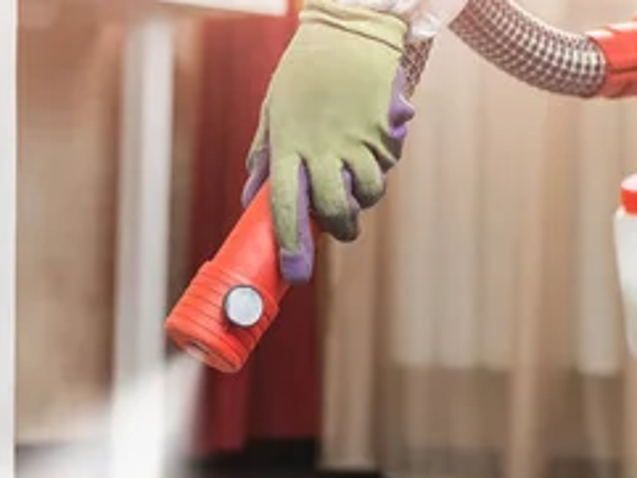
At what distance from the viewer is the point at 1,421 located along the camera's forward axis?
104cm

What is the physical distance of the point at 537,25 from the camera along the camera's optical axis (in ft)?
3.85

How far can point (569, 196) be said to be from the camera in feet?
6.77

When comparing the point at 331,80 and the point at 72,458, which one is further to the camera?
the point at 72,458

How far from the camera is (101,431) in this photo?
2162mm

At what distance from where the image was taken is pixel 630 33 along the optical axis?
47.9 inches

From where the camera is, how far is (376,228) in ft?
7.11

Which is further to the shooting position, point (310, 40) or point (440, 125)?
point (440, 125)

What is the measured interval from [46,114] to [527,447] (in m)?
0.70

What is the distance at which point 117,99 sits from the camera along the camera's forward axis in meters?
2.15

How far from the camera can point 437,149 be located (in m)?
2.13

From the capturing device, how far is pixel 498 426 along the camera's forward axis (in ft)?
6.95

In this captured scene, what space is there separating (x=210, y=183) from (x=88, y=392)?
30 cm

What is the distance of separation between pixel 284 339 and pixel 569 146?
1.40ft

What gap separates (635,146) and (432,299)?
32 cm

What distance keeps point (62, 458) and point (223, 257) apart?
1.26 metres

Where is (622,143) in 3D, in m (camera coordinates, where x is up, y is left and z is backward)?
(0.11, -0.34, -2.01)

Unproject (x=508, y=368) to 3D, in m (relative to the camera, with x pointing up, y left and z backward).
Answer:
(-0.15, -0.22, -2.09)

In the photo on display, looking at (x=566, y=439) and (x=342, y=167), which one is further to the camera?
(x=566, y=439)

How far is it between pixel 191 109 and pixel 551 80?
3.49 ft

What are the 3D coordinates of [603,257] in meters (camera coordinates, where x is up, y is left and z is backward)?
(-0.02, -0.32, -2.03)
